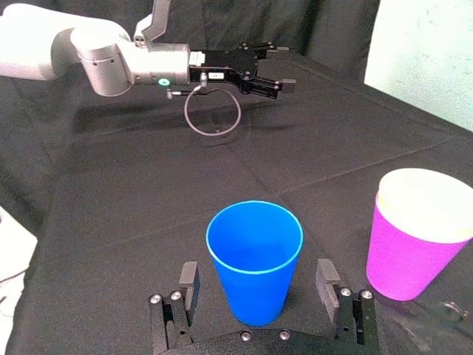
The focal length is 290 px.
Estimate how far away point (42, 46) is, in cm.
37.1
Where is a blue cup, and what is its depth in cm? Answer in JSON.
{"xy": [255, 259], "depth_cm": 24.6}
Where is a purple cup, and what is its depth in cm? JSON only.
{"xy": [410, 251], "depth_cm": 19.0}
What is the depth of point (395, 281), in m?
0.218
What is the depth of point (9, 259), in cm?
98.3
